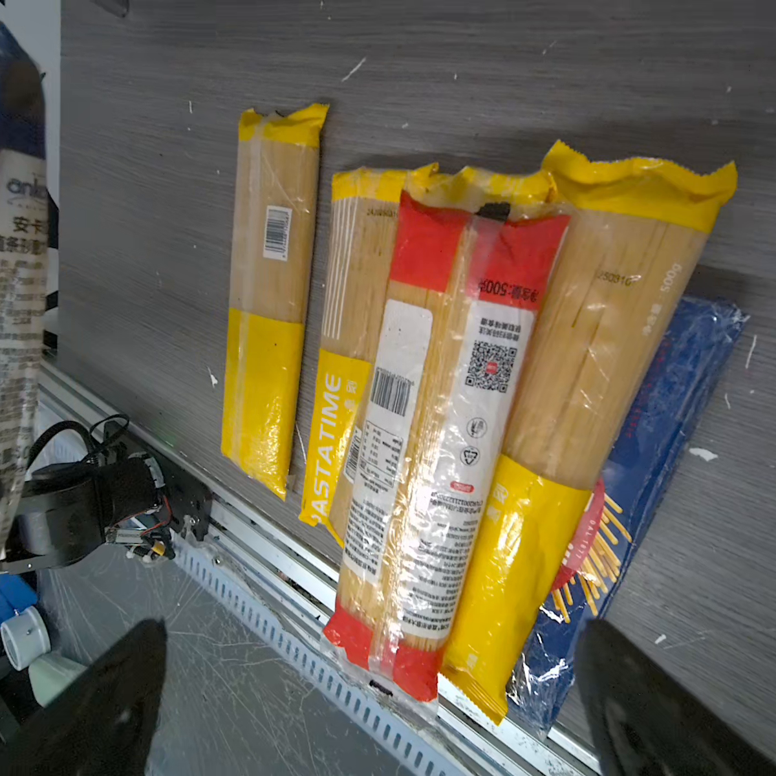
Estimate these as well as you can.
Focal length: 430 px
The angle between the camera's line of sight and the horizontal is 59°.
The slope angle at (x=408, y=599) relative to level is 15°.
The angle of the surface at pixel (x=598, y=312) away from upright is 89°.
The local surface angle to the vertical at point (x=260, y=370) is 83°.
